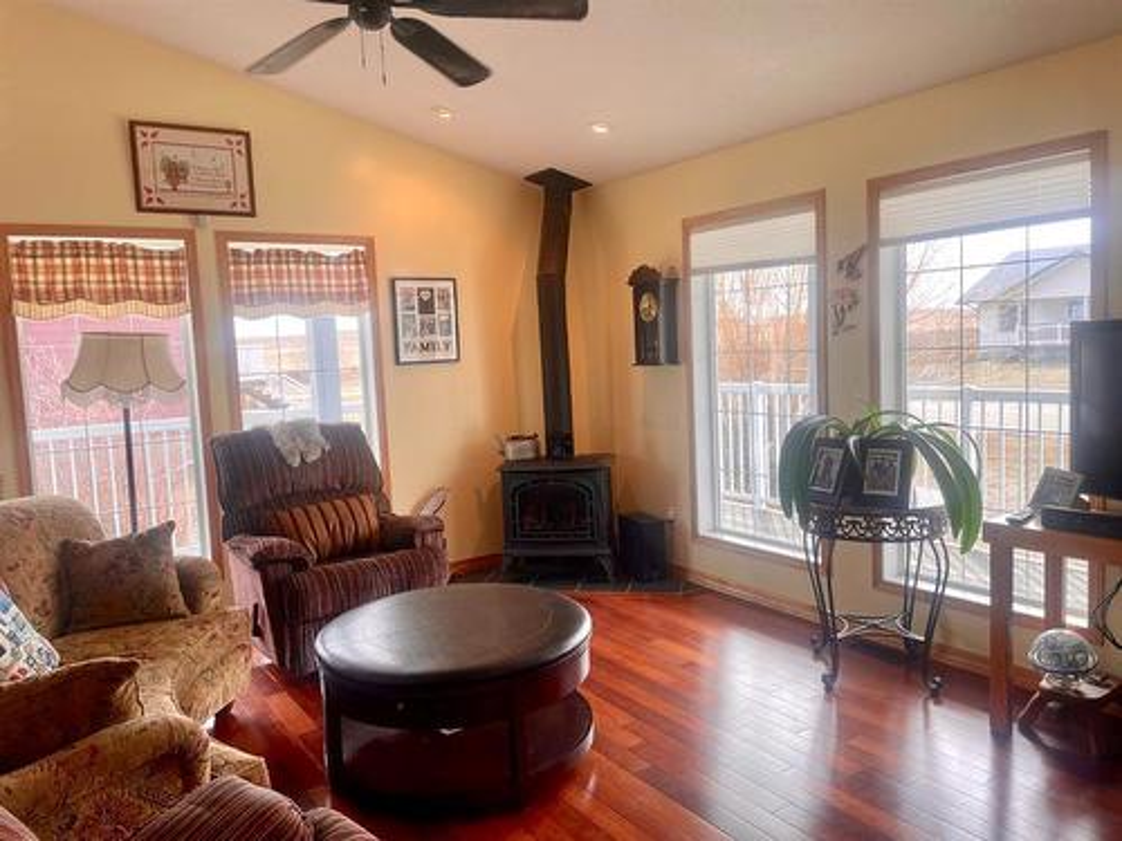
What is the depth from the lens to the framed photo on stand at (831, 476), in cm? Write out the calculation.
Edge pixels: (834, 437), (823, 504)
Real span across the view ≈ 27.7 cm
Span in the image = √((834 − 823)² + (504 − 437)²) = 68 px
Focal length ≈ 820 px
Distance = focal length × real span ÷ span in the image = 820 × 27.7 ÷ 68 = 334.0 cm
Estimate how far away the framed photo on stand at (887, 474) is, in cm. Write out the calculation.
Edge pixels: (887, 438), (887, 510)
Real span across the view ≈ 28.7 cm
Span in the image = 510 − 438 = 72 px
Distance = focal length × real span ÷ span in the image = 820 × 28.7 ÷ 72 = 326.9 cm
